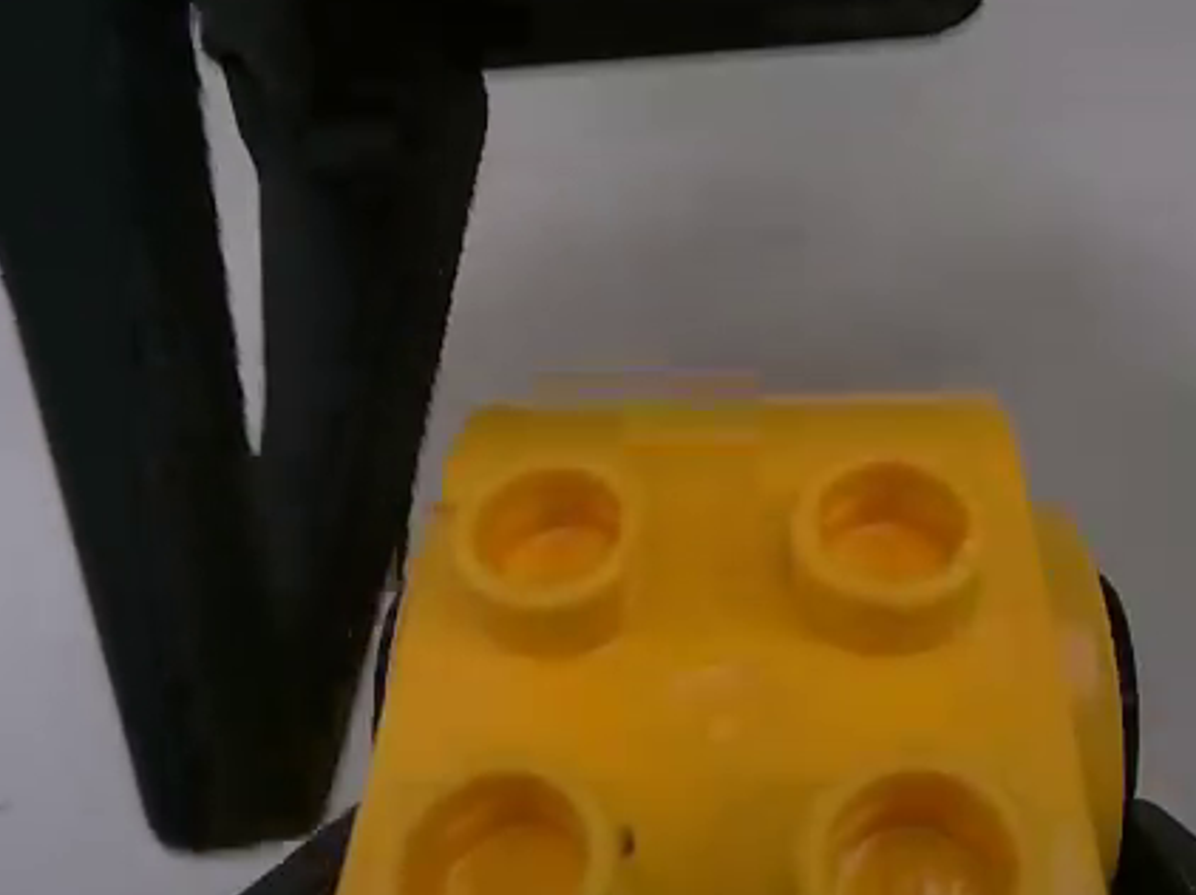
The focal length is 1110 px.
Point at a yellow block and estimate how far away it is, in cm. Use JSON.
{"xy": [735, 845], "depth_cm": 4.9}
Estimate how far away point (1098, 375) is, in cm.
14.6
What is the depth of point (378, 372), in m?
0.08
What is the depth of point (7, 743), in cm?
11.5
